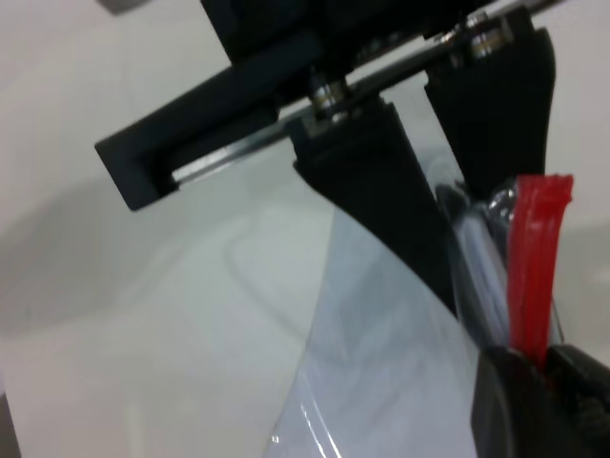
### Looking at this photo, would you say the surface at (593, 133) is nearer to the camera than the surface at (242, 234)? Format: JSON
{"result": true}

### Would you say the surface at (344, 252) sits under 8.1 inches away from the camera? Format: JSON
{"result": false}

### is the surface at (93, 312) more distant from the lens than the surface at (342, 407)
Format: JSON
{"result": true}

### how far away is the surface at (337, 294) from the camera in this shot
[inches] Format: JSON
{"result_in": 13.9}

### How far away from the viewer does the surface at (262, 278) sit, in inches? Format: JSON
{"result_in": 14.8}

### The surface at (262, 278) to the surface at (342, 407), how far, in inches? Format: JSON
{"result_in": 3.9}

